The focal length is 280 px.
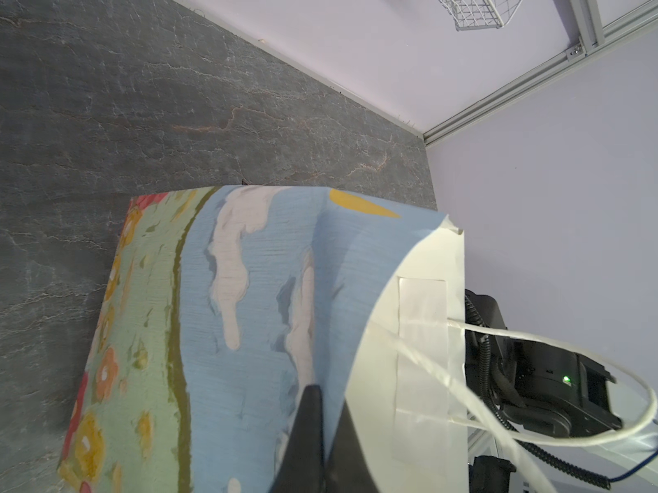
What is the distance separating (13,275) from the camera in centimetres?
22.6

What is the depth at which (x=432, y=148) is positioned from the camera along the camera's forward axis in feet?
2.821

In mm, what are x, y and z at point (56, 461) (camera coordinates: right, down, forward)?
(-229, 169, 222)

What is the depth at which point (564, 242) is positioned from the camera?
25.79 inches

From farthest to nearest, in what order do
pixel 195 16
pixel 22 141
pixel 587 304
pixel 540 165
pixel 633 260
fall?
pixel 540 165 > pixel 587 304 > pixel 633 260 > pixel 195 16 > pixel 22 141

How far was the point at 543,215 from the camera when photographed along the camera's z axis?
68.3 cm

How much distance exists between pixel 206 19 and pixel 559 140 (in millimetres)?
770

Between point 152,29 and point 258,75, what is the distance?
0.157 metres

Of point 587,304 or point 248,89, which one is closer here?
point 248,89

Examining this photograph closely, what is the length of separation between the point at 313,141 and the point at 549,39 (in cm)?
55.5

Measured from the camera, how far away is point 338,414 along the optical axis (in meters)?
0.077

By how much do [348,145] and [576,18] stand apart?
47.7 cm

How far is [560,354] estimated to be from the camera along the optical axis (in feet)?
0.910

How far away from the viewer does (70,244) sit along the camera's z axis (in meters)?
0.254

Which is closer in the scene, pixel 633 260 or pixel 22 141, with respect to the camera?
pixel 22 141

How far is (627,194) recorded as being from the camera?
59.3 centimetres

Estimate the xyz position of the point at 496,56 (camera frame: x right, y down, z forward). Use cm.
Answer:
(36.9, -39.5, 63.0)
